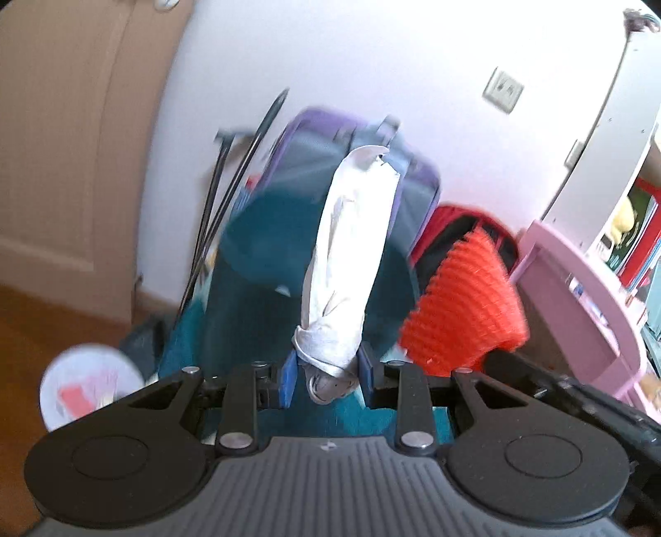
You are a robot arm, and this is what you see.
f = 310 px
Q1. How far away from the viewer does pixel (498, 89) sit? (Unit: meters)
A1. 0.531 meters

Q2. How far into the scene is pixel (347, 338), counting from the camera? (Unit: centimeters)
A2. 12.7 centimeters

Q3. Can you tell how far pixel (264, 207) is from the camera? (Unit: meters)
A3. 0.434 meters

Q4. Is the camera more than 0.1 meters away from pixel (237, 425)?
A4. No

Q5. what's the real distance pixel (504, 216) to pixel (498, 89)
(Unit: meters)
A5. 0.327 meters

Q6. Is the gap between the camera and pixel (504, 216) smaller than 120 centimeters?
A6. Yes

